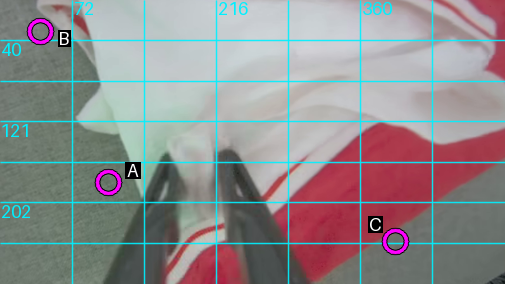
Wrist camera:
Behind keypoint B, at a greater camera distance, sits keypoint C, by 8.3 centimeters.
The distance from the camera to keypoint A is 14.1 centimeters.
